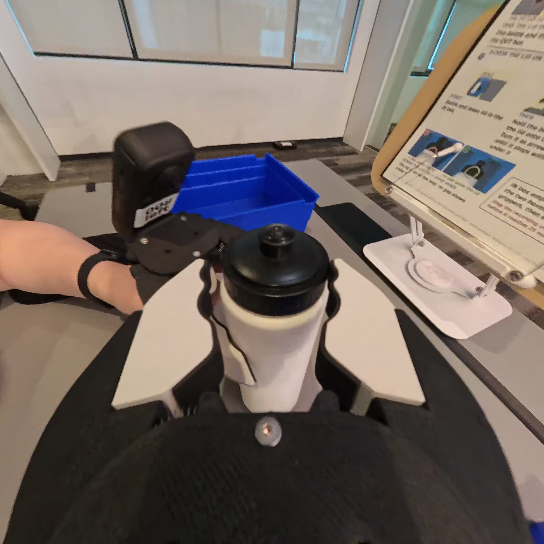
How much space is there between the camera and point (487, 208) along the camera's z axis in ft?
0.891

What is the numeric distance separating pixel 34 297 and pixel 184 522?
1.424 ft

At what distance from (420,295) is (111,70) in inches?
112.62

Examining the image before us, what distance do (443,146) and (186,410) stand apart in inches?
16.33

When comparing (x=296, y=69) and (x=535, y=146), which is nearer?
(x=535, y=146)

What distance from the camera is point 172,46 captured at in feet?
6.692

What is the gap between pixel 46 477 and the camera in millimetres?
47

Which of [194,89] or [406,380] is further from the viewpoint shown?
[194,89]

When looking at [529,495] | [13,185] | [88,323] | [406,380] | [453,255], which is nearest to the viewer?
[406,380]

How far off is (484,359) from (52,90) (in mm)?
3087

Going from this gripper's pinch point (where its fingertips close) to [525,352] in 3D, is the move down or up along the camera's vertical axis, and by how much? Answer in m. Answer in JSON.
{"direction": "down", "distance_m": 0.126}

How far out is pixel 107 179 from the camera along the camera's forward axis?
204.2 cm

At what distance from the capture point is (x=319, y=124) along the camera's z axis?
3011mm

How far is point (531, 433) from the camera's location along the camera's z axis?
0.268 metres

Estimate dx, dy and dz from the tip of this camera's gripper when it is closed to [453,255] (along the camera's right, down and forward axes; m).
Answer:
(1.316, -0.114, 1.511)

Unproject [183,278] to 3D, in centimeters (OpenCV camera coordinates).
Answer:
(-4.2, 0.3, 10.8)

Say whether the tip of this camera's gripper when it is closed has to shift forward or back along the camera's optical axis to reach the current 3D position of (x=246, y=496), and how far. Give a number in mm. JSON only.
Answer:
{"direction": "back", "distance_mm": 104}

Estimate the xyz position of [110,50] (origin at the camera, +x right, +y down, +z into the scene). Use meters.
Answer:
(-1.345, -1.847, 1.898)

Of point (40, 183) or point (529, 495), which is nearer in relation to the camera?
point (529, 495)

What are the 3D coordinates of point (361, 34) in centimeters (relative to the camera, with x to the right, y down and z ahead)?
(98.6, -262.3, 252.6)

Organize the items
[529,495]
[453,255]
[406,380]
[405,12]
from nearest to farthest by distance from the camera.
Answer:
[406,380] < [529,495] < [453,255] < [405,12]

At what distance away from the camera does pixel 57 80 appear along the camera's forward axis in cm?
186.2

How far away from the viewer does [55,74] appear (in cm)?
183.7

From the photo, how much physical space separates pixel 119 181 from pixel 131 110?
2794 millimetres

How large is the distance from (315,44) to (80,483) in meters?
3.522

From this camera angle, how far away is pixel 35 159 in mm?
1970

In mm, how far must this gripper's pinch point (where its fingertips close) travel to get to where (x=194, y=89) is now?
2885
